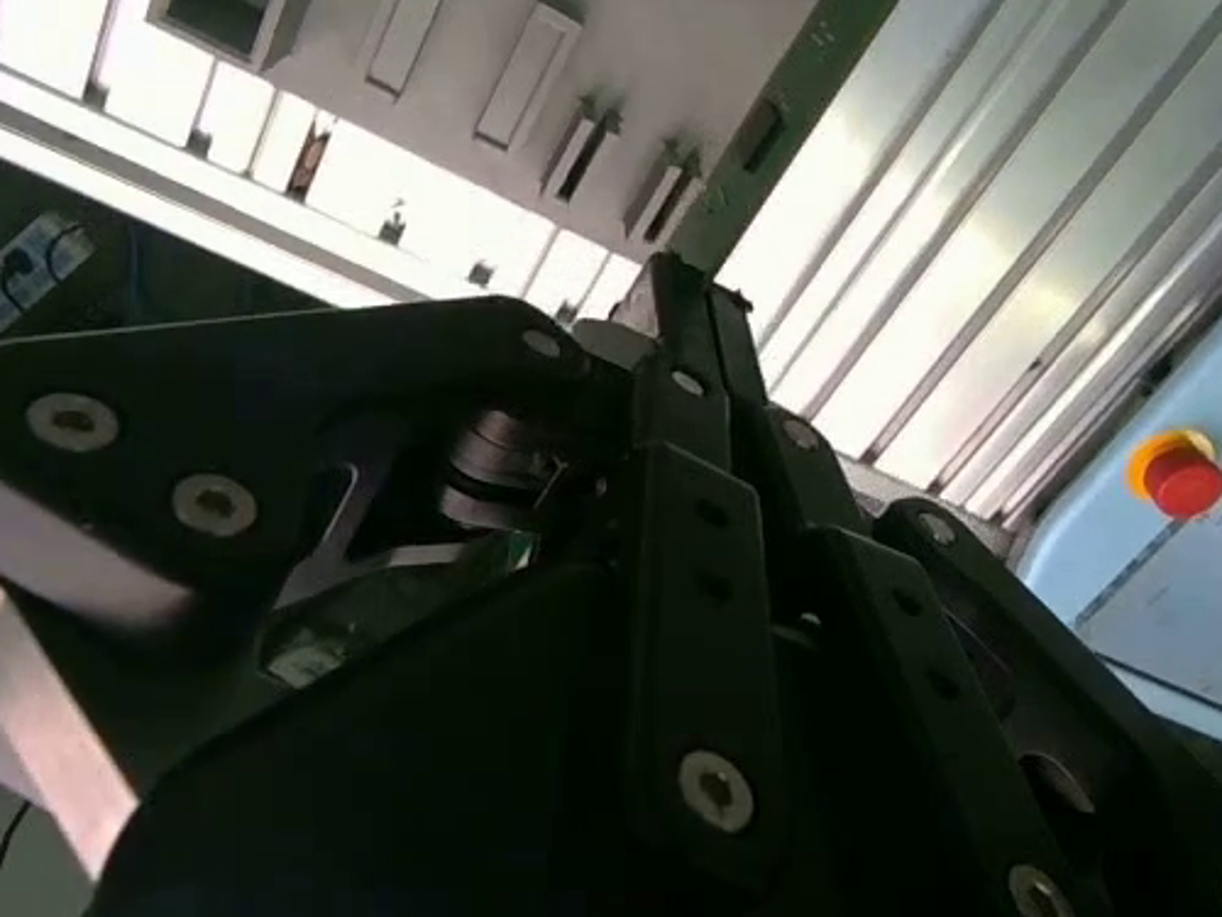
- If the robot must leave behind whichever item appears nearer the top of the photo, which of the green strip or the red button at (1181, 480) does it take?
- the red button
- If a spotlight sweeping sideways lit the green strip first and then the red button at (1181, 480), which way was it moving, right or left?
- right
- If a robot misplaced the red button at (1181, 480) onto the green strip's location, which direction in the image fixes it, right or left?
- right
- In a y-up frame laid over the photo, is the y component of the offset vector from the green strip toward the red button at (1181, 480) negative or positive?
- negative
